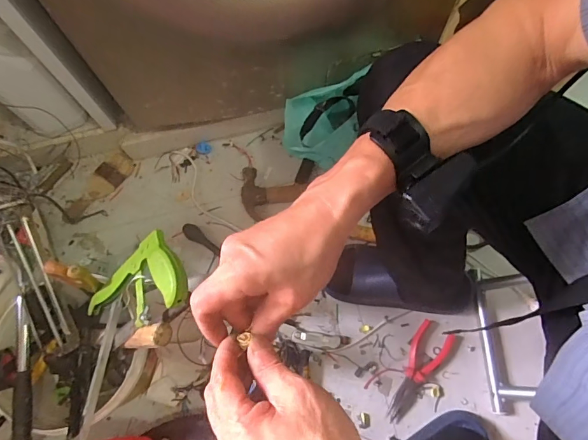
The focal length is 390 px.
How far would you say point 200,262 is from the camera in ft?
2.577

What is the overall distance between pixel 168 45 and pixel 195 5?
0.278ft

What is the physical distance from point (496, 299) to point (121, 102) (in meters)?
0.799

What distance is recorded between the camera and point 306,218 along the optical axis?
11.60 inches

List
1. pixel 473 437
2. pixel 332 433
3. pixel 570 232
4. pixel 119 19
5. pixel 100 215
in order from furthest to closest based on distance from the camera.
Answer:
pixel 100 215, pixel 473 437, pixel 119 19, pixel 570 232, pixel 332 433

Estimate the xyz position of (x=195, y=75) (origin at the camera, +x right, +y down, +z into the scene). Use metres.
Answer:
(-0.161, -0.237, 0.646)

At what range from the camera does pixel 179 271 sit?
0.475 metres

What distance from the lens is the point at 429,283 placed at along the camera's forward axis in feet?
2.128

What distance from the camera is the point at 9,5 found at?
51.9 centimetres

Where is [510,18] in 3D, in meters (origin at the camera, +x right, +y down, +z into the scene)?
(0.170, -0.158, 0.309)

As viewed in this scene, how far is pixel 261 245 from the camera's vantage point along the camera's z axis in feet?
0.934

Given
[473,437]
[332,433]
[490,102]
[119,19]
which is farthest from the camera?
[473,437]

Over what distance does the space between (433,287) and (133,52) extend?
23.45 inches

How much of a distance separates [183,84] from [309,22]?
23.6 centimetres

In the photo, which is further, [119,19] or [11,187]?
[11,187]

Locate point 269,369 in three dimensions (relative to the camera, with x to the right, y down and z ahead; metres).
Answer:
(-0.018, 0.110, 0.290)

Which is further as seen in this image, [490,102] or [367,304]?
[367,304]

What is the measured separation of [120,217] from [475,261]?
723 mm

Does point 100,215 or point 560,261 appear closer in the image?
point 560,261

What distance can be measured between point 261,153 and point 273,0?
1.219 ft

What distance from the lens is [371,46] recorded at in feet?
2.188

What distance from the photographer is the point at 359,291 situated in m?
0.721

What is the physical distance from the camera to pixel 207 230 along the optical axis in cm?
80.7
